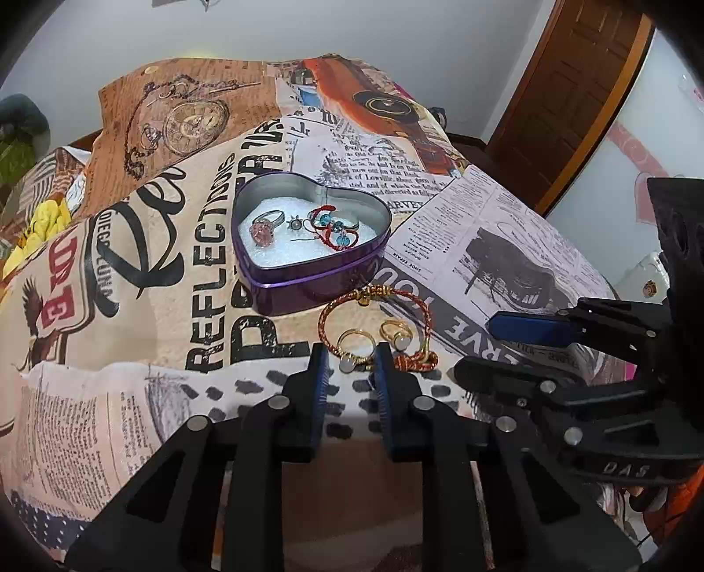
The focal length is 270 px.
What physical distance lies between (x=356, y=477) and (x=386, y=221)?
0.139m

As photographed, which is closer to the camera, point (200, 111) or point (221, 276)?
point (221, 276)

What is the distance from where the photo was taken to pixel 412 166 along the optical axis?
27.2cm

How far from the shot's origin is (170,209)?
0.192m

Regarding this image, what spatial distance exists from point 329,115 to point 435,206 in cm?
24.7

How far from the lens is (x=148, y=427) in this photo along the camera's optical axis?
84 millimetres

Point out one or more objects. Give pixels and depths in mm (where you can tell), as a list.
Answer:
- pink-stone ring [263,231]
- red-gold braided bracelet [374,321]
- purple heart-shaped tin [317,282]: 134 mm
- wooden door [568,88]

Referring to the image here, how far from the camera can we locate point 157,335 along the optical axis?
0.419ft

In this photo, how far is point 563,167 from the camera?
4.057ft

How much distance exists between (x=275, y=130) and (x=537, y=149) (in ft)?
6.295

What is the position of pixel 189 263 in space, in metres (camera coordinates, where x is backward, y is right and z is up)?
(-0.155, -0.107, 0.013)

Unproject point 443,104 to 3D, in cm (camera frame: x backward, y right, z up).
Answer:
(-148.5, 61.7, 122.3)

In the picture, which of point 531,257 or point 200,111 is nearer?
point 531,257

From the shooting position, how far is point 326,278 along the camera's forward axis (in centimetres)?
13.6

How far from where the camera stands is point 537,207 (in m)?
1.008

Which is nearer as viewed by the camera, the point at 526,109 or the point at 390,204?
the point at 390,204

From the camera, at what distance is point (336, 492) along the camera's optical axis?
0.082m

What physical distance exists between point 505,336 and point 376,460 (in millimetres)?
105
